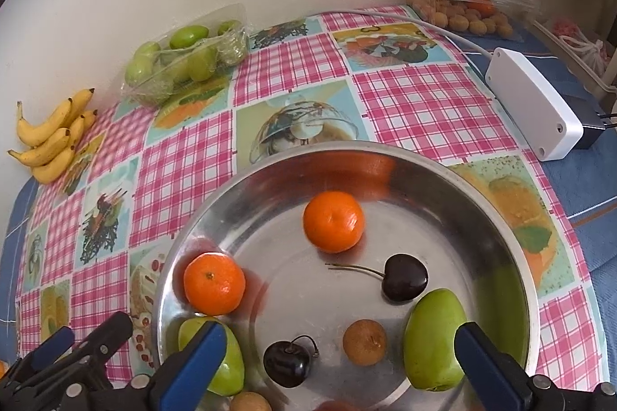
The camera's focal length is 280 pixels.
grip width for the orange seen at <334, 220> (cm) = 3.6
